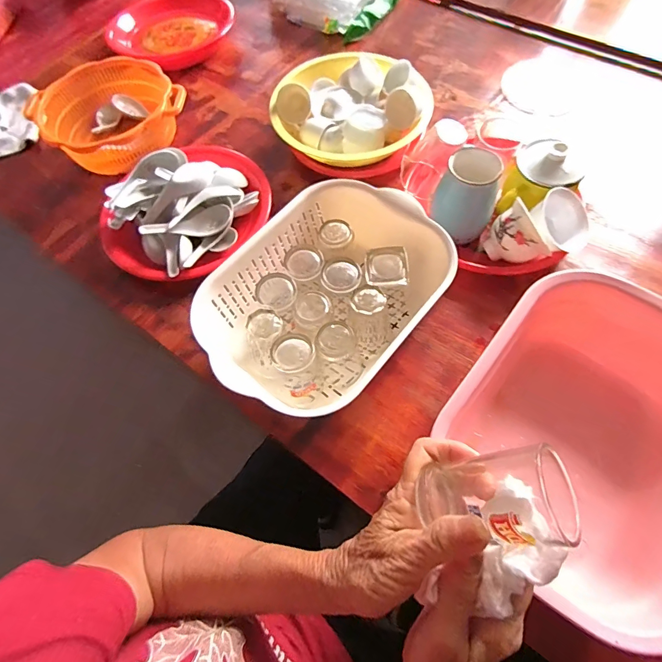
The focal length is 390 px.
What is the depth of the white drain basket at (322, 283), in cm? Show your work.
Edges: (227, 389), (416, 201)
Real size: about 33.2 cm
Size in the image = sqrt((416 - 227)^2 + (389 - 201)^2) = 267 px
Distance from the camera = focal length * real size / size in the image = 390 * 33.2 / 267 = 48.5 cm
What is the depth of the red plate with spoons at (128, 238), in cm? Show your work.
Edges: (118, 268), (257, 164)
Real size: about 26.0 cm
Size in the image = sqrt((257 - 118)^2 + (268 - 164)^2) = 174 px
Distance from the camera = focal length * real size / size in the image = 390 * 26.0 / 174 = 58.3 cm
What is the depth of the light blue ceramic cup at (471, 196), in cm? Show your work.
Edges: (494, 153), (453, 241)
Real size: about 13.0 cm
Size in the image = sqrt((494 - 453)^2 + (241 - 153)^2) = 97 px
Distance from the camera = focal length * real size / size in the image = 390 * 13.0 / 97 = 52.3 cm
